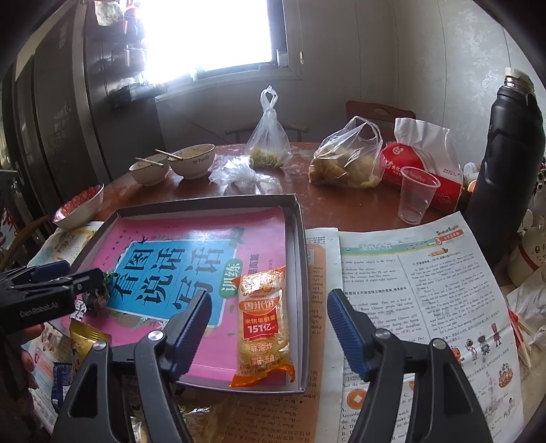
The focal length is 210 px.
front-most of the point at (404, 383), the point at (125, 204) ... the point at (404, 383)
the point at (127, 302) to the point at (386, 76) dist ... 59.9 in
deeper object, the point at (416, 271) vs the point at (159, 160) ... the point at (159, 160)
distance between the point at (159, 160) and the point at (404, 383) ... 24.0 in
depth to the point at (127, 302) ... 7.3 in
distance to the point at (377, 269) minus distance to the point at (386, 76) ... -24.8 in
